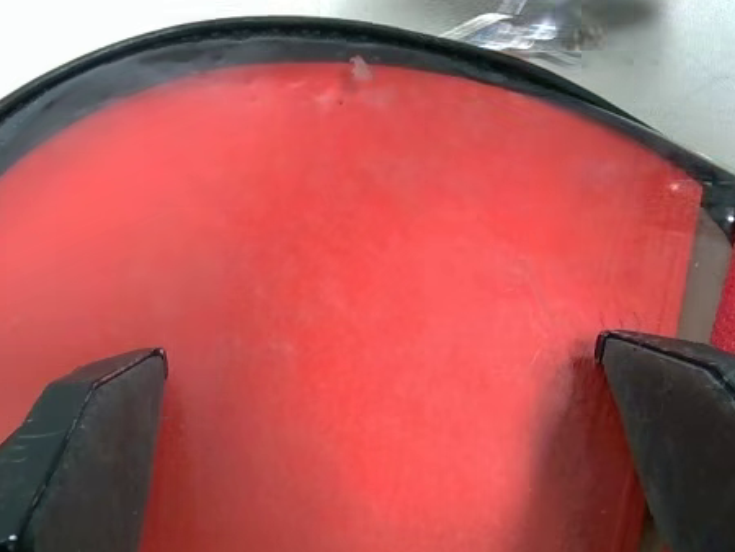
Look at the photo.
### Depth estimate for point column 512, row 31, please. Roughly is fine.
16 centimetres

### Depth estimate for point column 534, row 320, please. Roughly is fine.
11 centimetres

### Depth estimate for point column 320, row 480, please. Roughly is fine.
10 centimetres

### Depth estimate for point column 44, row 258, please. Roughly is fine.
11 centimetres

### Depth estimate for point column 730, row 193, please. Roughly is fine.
13 centimetres

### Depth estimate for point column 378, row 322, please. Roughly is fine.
11 centimetres

